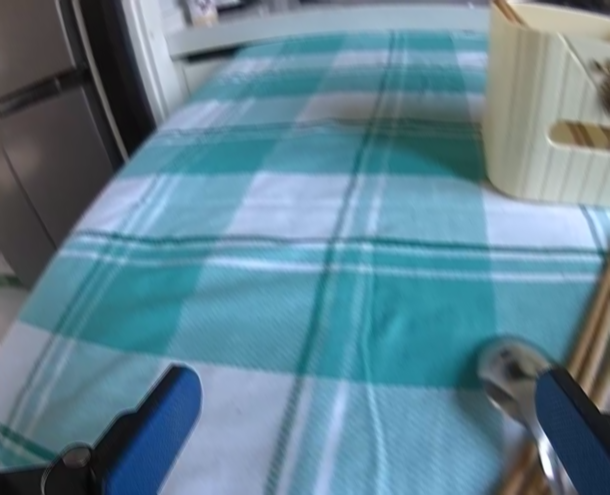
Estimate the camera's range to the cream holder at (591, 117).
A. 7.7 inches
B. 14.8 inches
A. 7.7 inches
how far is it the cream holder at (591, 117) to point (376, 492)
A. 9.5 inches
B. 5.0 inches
A. 9.5 inches
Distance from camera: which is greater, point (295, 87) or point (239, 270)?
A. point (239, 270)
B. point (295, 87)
B. point (295, 87)
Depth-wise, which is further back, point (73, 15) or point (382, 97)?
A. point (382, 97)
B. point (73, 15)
B. point (73, 15)
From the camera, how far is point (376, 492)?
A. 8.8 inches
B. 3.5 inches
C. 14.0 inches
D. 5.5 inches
D. 5.5 inches
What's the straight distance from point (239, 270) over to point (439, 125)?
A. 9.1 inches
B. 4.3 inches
A. 9.1 inches
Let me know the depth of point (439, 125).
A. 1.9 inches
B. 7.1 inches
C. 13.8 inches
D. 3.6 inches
C. 13.8 inches
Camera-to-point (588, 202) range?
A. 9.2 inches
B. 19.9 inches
A. 9.2 inches
